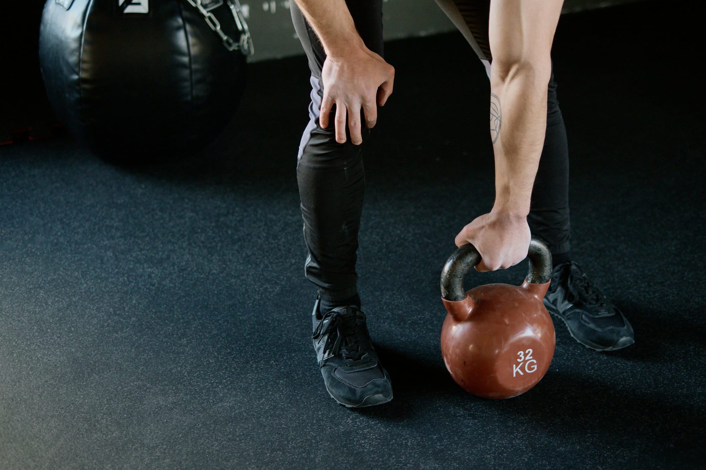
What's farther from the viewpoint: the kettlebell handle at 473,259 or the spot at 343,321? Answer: The spot at 343,321
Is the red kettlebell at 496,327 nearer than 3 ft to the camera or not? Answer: No
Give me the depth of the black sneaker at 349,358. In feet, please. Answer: 6.2 ft
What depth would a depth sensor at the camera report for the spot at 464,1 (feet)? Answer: 5.9 ft
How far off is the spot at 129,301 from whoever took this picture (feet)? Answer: 7.1 ft
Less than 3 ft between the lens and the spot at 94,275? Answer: No
